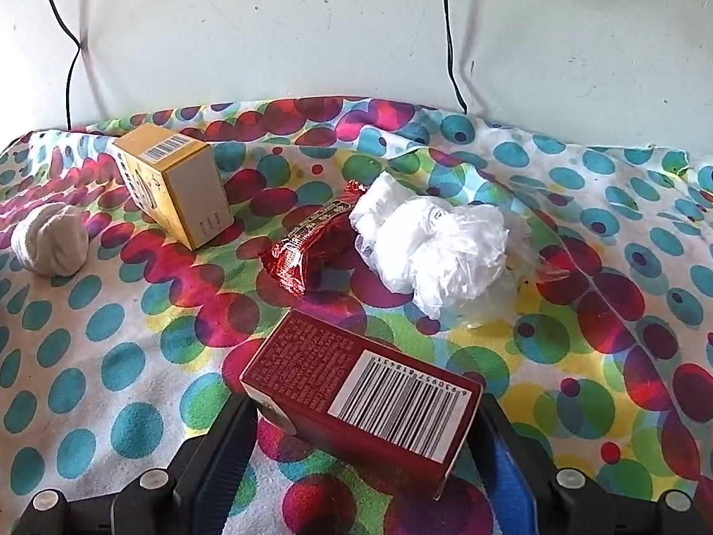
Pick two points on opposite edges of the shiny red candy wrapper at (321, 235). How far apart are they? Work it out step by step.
True size: about 2.3 cm
Opposite edges: (305, 218), (340, 255)
Size in the image = sqrt((340 - 305)^2 + (255 - 218)^2) = 51 px
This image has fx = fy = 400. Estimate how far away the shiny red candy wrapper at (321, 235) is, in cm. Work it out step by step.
Distance = focal length * true size / size in the image = 400 * 2.3 / 51 = 18.0 cm
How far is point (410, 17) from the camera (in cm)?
21.6
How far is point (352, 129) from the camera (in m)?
0.260
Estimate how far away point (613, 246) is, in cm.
18.1
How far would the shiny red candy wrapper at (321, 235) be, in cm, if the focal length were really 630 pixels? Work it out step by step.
Distance = focal length * true size / size in the image = 630 * 2.3 / 51 = 28.4 cm
